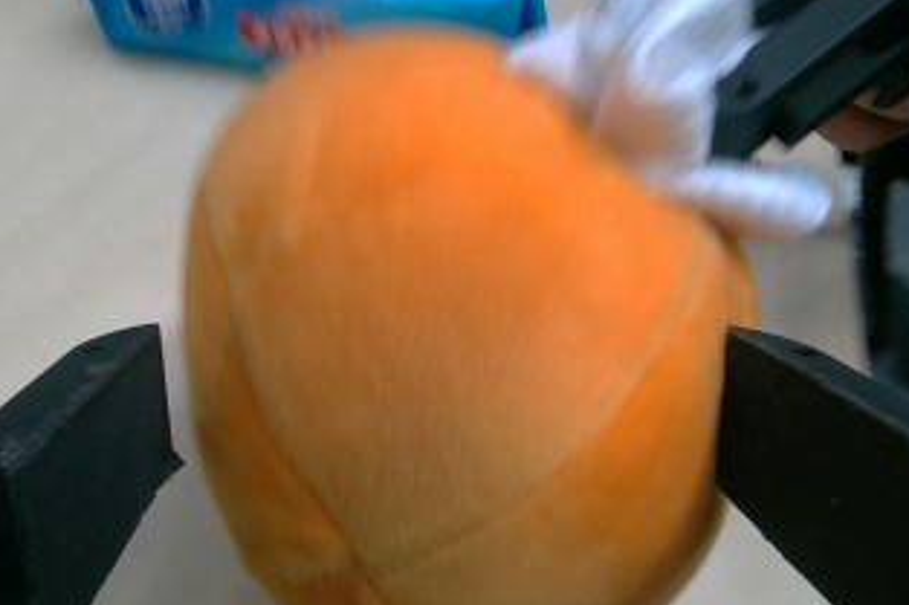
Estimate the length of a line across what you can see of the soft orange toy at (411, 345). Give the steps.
Physical size ≈ 7.1 cm
Endpoints: (186, 345), (722, 345)
Size in pixels = 722 - 186 = 536 px
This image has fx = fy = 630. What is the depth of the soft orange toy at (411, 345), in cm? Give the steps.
Depth = focal length · physical size / size in pixels = 630 · 7.1 / 536 = 8.3 cm
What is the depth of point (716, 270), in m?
0.092
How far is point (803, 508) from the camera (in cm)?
7.2
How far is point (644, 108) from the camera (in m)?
0.091
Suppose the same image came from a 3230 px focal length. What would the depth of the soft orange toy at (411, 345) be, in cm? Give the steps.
Depth = focal length · physical size / size in pixels = 3230 · 7.1 / 536 = 42.8 cm
